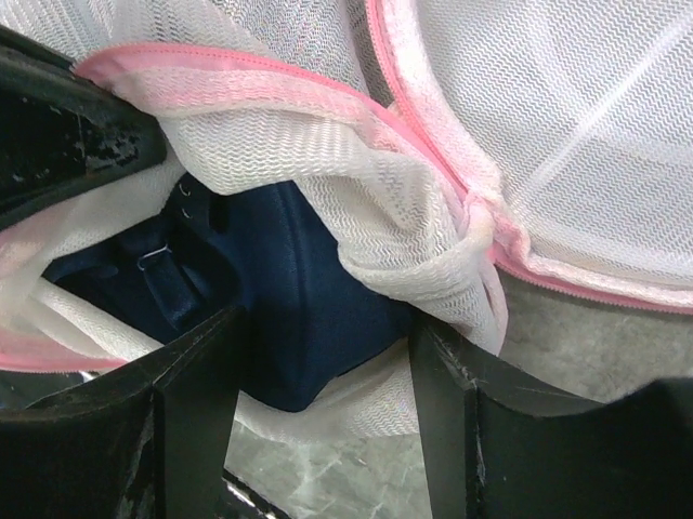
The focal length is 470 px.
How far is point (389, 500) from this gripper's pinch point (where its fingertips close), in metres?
0.078

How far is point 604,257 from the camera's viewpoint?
132 mm

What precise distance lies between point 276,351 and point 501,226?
7.1 centimetres

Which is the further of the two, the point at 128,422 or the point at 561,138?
the point at 561,138

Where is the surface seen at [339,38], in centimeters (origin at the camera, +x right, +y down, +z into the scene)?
(-0.2, -6.0, 12.7)

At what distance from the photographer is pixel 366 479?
17.7 cm

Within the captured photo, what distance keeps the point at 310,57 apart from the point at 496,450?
0.107 metres

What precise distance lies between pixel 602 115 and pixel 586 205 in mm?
25

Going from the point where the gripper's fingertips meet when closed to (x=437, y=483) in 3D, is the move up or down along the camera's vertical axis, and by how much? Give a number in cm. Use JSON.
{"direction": "down", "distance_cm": 3.2}

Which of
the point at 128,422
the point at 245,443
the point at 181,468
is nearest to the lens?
the point at 128,422

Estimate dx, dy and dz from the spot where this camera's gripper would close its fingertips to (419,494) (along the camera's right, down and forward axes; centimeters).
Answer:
(3.2, 6.6, 1.9)

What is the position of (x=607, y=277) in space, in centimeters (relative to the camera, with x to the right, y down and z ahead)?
(7.4, 0.5, 13.2)

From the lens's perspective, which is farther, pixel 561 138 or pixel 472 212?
pixel 561 138

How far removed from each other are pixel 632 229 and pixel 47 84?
0.144 metres

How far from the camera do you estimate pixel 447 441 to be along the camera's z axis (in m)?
0.093

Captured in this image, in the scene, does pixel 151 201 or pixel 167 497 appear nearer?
pixel 167 497

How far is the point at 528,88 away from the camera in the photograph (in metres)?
0.136

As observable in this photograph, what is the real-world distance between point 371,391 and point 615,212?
0.087 metres

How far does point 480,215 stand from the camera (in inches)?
4.38

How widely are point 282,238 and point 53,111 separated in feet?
0.182

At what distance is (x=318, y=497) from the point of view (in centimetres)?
18.8

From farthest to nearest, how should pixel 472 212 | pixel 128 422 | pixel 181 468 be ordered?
pixel 472 212
pixel 181 468
pixel 128 422

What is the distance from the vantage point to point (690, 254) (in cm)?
12.3

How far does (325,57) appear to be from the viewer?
12.7cm

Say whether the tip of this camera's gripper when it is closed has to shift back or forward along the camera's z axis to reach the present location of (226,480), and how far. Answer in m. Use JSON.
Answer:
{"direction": "forward", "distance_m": 0.059}

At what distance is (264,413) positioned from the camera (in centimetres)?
14.3

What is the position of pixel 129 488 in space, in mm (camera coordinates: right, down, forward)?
(-32, 34, 69)
